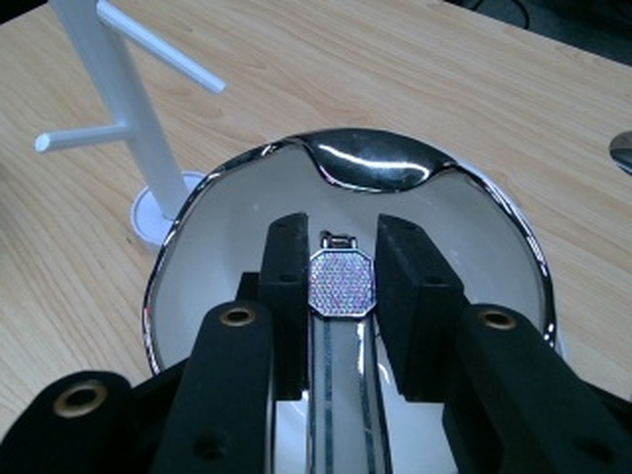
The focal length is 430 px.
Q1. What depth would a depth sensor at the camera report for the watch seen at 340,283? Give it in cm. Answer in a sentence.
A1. Looking through the camera, the watch seen at 340,283 is about 10.3 cm away.

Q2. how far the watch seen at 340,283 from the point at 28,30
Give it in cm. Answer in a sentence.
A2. The segment joining the watch seen at 340,283 and the point at 28,30 has a length of 48.1 cm.

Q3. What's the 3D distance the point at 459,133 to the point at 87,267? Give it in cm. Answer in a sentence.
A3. The 3D distance between the point at 459,133 and the point at 87,267 comes to 25.9 cm.

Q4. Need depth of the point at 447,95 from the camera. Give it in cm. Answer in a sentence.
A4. The distance from the camera to the point at 447,95 is 32.4 cm.

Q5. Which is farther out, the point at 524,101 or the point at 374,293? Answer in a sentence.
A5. Between the point at 524,101 and the point at 374,293, the object deeper in the scene is the point at 524,101.

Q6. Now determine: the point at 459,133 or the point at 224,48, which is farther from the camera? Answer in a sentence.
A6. Between the point at 459,133 and the point at 224,48, the more distant from the lens is the point at 224,48.

